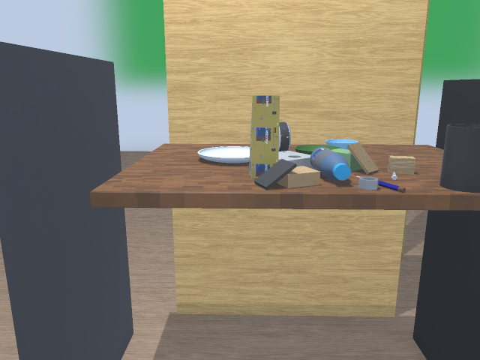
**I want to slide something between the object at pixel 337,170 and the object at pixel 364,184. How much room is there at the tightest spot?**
1.7cm.

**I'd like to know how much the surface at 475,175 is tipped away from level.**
90 degrees.

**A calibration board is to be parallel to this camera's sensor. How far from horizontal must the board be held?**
76 degrees.

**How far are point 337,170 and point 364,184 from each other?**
5.5cm.

